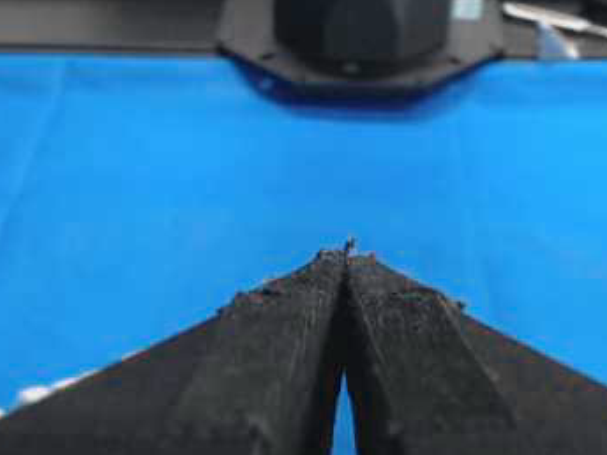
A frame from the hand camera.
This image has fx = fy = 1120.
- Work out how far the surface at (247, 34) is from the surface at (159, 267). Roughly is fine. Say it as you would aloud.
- two hundred sixty-four millimetres
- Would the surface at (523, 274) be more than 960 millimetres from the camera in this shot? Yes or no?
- no
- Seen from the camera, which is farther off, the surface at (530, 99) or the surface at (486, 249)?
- the surface at (530, 99)
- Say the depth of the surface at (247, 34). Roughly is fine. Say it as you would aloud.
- eight hundred twenty-two millimetres
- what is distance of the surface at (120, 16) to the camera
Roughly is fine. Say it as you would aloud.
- nine hundred three millimetres
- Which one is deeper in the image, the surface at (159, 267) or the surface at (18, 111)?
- the surface at (18, 111)
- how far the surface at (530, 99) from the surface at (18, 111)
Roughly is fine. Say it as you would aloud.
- three hundred forty-nine millimetres
